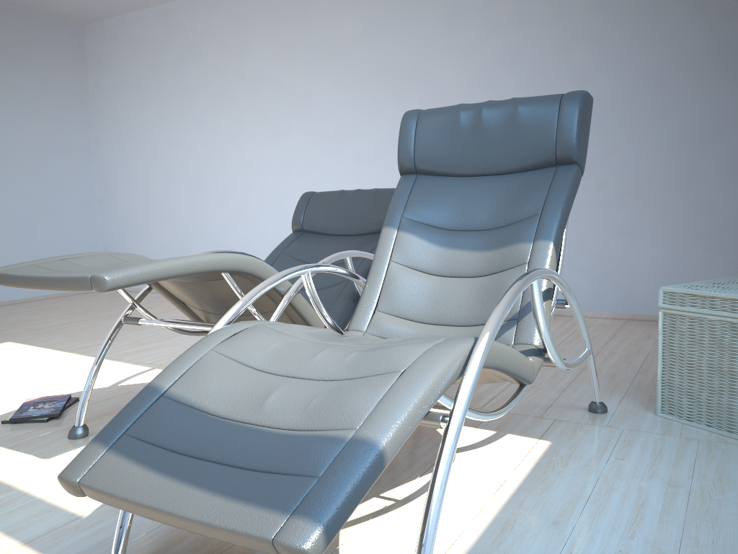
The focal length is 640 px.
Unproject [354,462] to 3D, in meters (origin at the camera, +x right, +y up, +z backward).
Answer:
(-0.02, -0.32, -1.09)

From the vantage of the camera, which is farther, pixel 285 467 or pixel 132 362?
pixel 132 362

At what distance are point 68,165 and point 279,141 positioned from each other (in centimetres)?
264

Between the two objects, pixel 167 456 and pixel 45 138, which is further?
pixel 45 138

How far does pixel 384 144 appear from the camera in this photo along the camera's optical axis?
5.33 m

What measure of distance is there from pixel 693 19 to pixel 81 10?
5.67 meters

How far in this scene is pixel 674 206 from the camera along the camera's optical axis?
4293 mm

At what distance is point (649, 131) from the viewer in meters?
4.32

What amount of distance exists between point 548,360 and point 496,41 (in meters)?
3.29

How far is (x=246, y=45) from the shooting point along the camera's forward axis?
5943 millimetres

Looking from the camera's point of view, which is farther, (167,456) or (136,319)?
(136,319)

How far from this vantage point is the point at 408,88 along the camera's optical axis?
5172 mm

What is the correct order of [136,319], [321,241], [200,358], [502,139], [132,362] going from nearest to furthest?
[200,358] < [502,139] < [136,319] < [321,241] < [132,362]

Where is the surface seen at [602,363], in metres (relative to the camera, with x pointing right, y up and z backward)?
(1.22, -0.45, -3.33)

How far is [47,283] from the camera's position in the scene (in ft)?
6.28

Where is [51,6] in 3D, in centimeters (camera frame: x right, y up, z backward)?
(-316, 269, -636)

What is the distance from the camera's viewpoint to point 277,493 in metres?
1.09

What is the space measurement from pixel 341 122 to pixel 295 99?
529 mm

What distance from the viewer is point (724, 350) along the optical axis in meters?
2.27

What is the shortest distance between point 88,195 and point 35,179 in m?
0.62

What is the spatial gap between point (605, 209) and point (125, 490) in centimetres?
404

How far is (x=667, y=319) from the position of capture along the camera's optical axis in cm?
246

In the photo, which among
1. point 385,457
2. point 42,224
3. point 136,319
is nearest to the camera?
point 385,457
